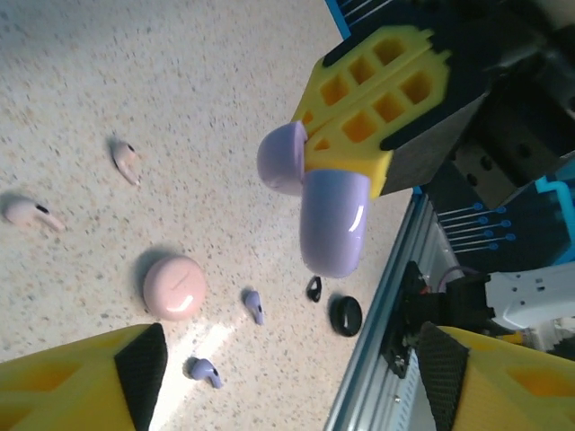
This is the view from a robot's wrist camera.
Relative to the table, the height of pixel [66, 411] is 184 millimetres.
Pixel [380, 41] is 211 millimetres above the table.
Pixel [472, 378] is 232 millimetres above the table.
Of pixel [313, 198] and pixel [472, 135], pixel [313, 198] is lower.
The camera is 254 millimetres above the table.
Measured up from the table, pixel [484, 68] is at 240 millimetres.
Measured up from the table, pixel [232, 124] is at 0 millimetres.
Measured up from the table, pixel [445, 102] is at 228 millimetres.
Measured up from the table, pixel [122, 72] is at 0 millimetres.
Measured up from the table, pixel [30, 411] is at 180 millimetres.
